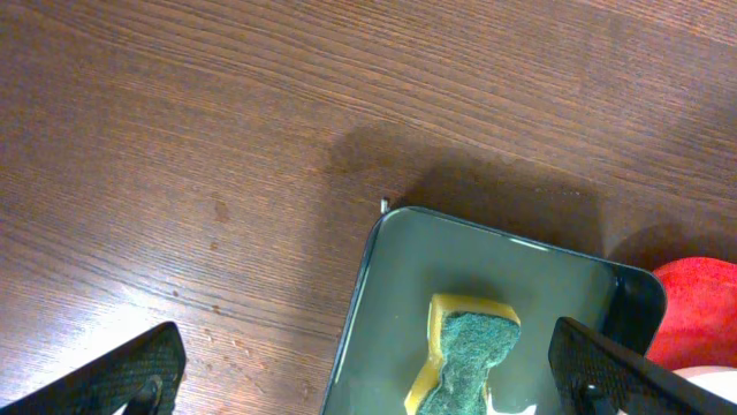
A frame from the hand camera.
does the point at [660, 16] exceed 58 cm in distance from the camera Nope
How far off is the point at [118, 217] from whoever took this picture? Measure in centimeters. 25.6 cm
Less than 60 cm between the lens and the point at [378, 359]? Yep
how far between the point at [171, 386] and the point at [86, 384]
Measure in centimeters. 2.8 cm
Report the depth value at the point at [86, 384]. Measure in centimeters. 6.4 cm
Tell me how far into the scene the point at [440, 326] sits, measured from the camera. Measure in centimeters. 24.2 cm
